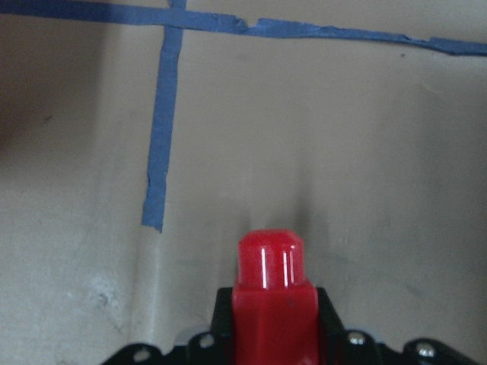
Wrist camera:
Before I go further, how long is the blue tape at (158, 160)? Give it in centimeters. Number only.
10.1

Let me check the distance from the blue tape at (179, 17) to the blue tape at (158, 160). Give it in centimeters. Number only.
7.4

